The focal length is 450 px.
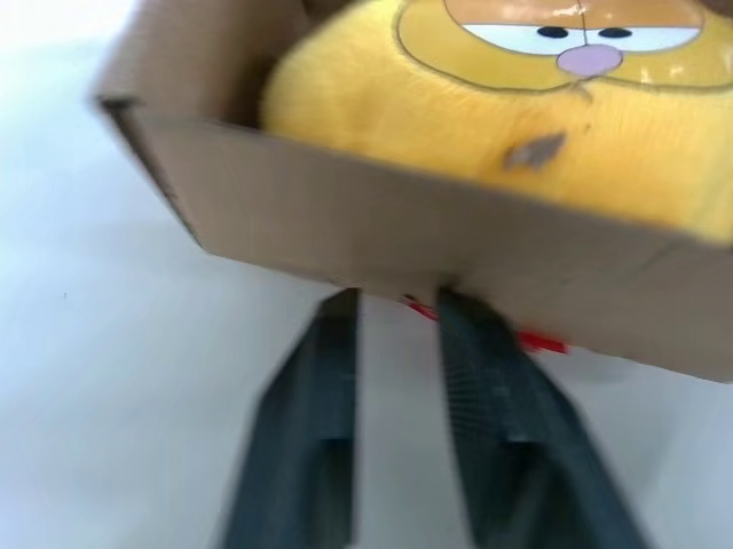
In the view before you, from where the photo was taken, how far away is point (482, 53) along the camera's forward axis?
0.319ft

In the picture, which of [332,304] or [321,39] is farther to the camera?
[321,39]

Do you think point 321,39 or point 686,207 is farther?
point 321,39

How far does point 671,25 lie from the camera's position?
0.105m

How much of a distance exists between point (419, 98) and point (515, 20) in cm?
3.8

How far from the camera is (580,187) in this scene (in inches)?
3.07

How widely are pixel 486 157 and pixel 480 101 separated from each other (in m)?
0.014

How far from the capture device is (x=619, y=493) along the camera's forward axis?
0.201 ft

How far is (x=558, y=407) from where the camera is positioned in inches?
2.65

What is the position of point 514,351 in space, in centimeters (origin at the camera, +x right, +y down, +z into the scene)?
(2.3, 1.2, 7.1)

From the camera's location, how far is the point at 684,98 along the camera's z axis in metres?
0.086

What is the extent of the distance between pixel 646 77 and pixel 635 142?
21mm

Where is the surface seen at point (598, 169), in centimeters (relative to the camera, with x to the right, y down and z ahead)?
(4.1, -1.9, 7.9)

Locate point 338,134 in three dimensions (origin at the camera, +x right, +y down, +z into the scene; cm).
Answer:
(-0.5, -2.8, 9.0)

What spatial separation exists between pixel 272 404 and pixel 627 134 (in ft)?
0.257

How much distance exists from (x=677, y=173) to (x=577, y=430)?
0.162ft

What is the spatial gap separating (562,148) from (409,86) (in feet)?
0.107

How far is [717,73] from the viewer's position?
0.092 metres

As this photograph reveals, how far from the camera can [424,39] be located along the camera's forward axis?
0.100 metres

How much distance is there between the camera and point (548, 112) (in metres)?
0.086
